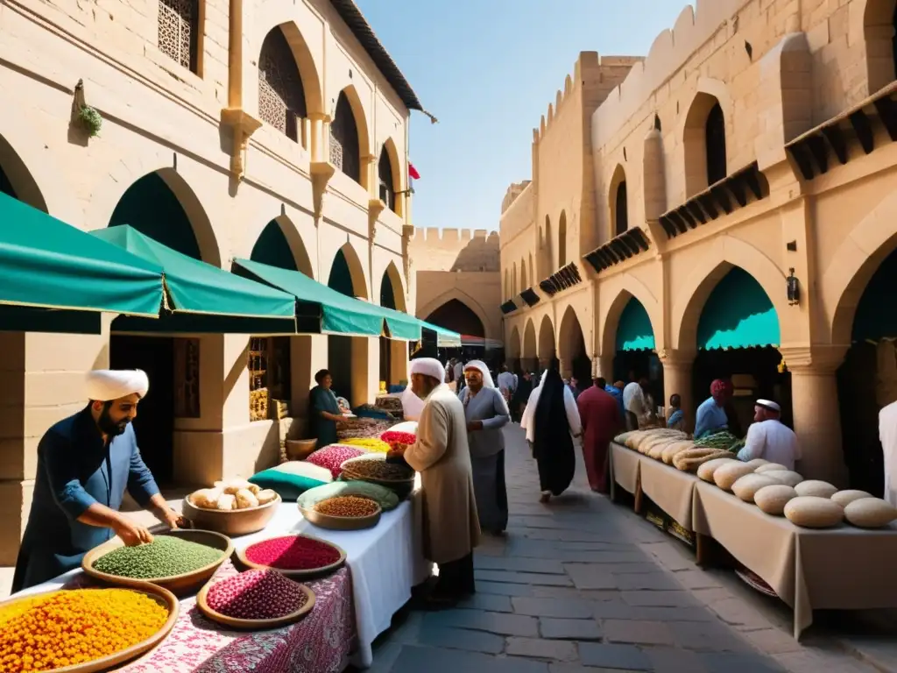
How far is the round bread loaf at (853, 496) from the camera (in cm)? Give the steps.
Edges: (830, 498), (872, 495)
Real size ≈ 27.3 cm
Apparent size = √((872 − 830)² + (498 − 495)²) = 42 px
Focal length ≈ 600 px
Distance from the camera = focal length × real size / apparent size = 600 × 27.3 / 42 = 390.0 cm
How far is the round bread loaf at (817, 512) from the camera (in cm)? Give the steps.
Edges: (783, 511), (844, 514)
Real size ≈ 36.6 cm
Apparent size = √((844 − 783)² + (514 − 511)²) = 61 px
Distance from the camera = focal length × real size / apparent size = 600 × 36.6 / 61 = 360.0 cm
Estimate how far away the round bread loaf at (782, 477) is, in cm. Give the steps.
Edges: (755, 471), (799, 482)
Real size ≈ 33.2 cm
Apparent size = √((799 − 755)² + (482 − 471)²) = 45 px
Distance from the camera = focal length × real size / apparent size = 600 × 33.2 / 45 = 442.7 cm
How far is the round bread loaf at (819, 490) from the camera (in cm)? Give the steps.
Edges: (794, 487), (838, 490)
Real size ≈ 29.8 cm
Apparent size = √((838 − 794)² + (490 − 487)²) = 44 px
Distance from the camera = focal length × real size / apparent size = 600 × 29.8 / 44 = 406.4 cm
